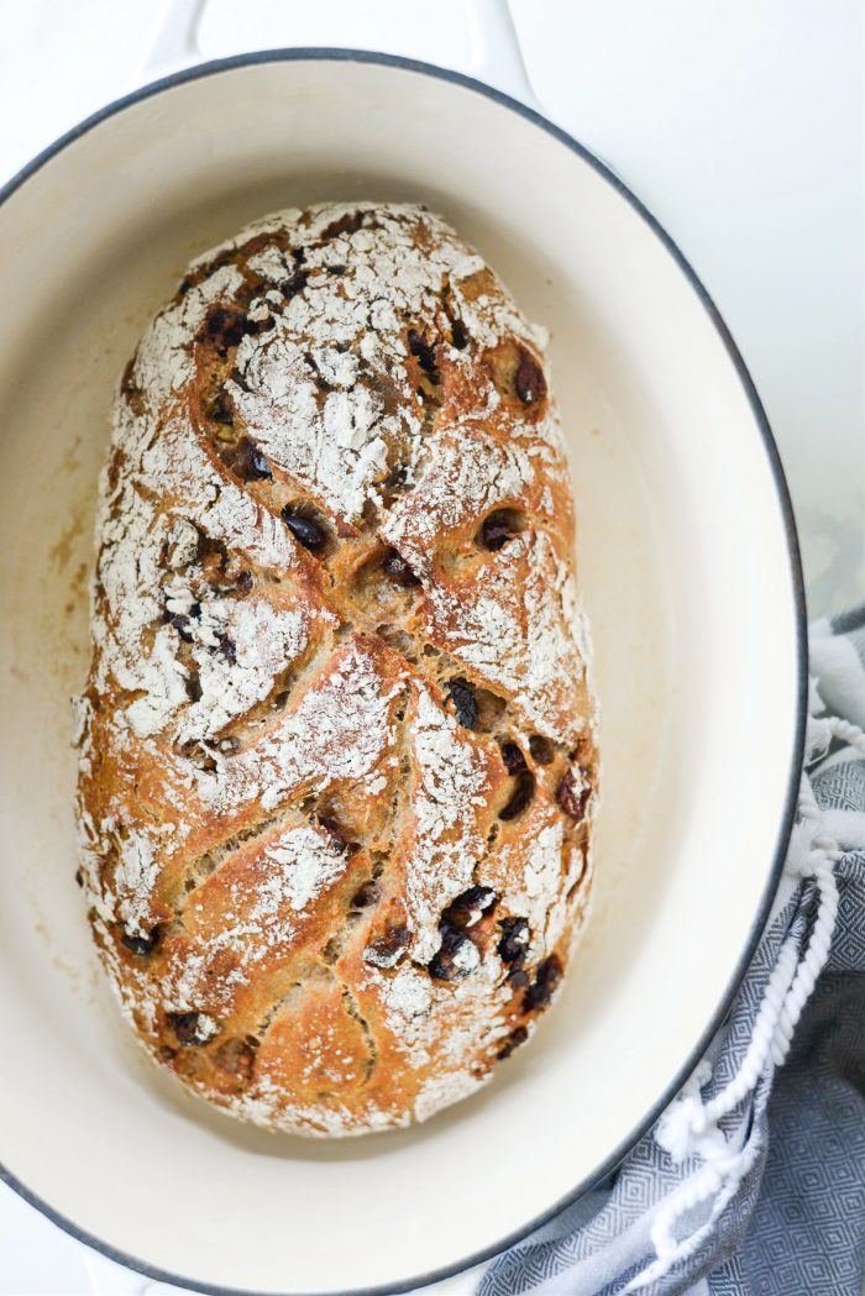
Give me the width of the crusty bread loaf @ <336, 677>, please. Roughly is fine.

12 centimetres

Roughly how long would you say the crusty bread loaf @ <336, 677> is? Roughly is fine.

24 centimetres

